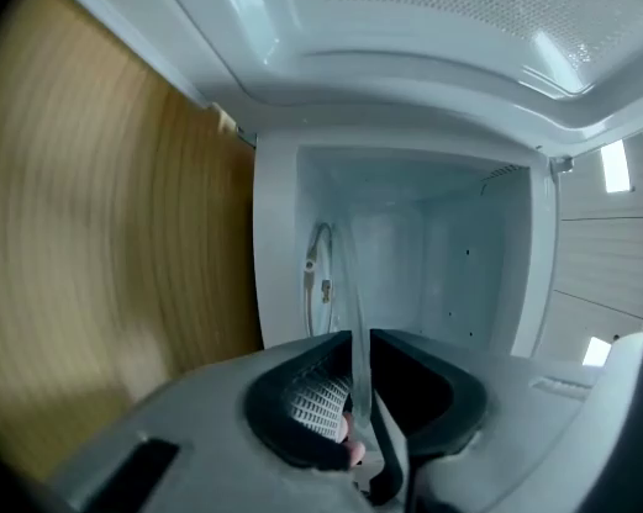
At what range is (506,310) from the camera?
11.1cm

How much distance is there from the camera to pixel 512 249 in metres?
0.106

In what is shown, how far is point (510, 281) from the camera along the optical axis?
0.356 ft

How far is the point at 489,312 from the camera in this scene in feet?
0.439
